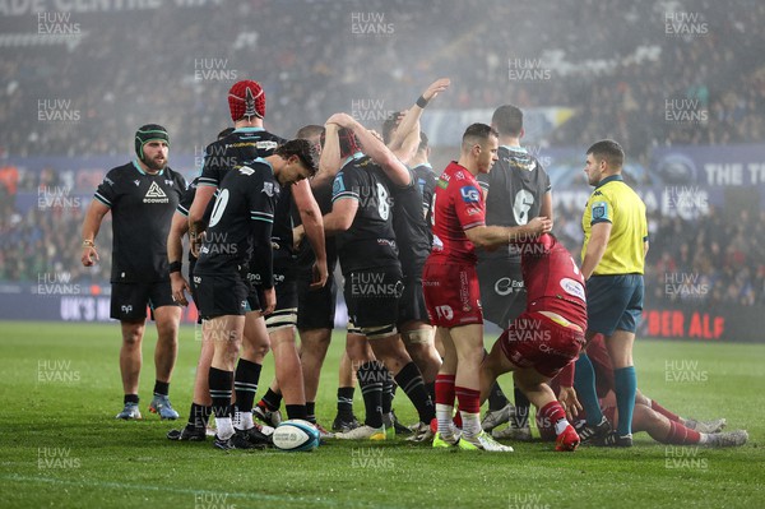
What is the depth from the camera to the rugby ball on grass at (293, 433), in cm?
1553.9
